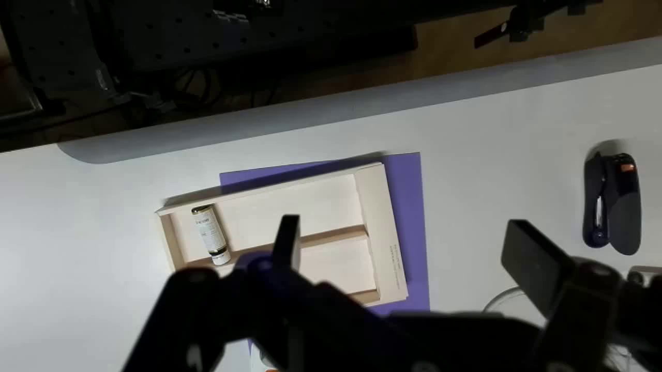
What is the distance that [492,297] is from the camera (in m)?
0.539

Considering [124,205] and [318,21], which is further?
[124,205]

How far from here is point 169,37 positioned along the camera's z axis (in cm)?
41.6

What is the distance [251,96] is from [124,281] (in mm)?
753

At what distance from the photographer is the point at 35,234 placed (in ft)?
1.566

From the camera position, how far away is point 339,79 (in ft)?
3.823

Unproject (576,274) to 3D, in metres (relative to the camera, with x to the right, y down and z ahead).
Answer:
(0.073, 0.026, 0.113)

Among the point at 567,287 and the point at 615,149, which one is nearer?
the point at 567,287

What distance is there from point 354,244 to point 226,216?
0.170 meters

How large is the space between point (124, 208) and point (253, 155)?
0.176 meters

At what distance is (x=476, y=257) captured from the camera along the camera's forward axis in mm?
524

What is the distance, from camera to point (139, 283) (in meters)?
0.501

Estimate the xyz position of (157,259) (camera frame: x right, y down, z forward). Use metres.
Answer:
(-0.229, 0.094, 0.495)

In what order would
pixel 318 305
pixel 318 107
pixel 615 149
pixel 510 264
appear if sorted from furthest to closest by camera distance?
1. pixel 615 149
2. pixel 318 107
3. pixel 510 264
4. pixel 318 305

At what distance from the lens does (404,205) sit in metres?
0.499

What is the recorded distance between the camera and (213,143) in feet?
1.532

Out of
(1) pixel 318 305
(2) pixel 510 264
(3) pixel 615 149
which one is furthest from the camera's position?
(3) pixel 615 149

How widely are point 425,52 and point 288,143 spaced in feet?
2.789

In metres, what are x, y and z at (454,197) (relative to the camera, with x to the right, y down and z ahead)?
(0.161, 0.012, 0.502)

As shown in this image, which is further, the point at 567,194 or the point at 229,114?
the point at 567,194

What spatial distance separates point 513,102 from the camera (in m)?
0.479

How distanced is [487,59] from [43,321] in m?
1.236

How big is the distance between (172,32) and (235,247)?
0.870ft
